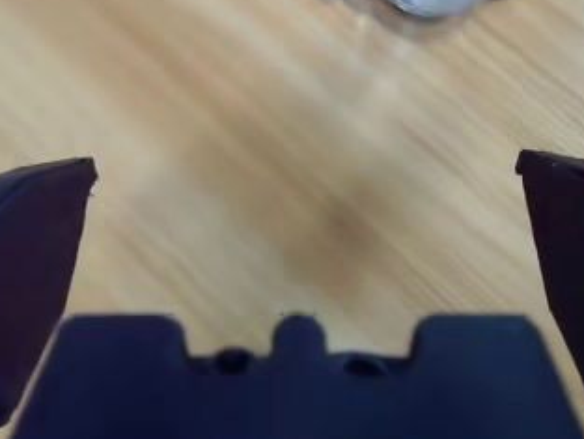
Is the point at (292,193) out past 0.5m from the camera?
no
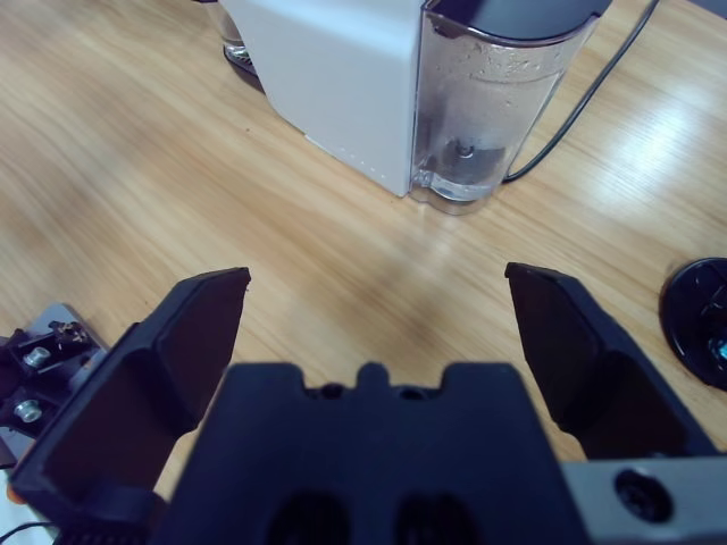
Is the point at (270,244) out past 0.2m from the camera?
yes
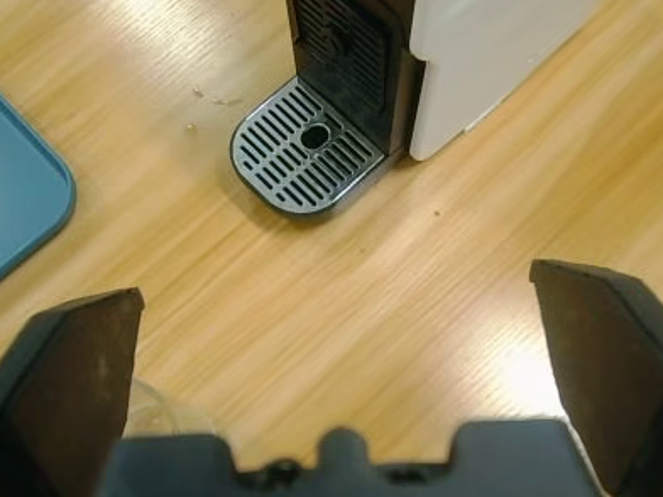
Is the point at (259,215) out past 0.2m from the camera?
yes
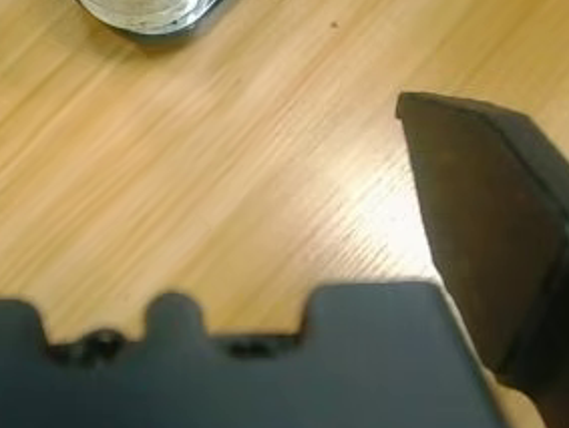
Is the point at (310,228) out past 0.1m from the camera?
yes
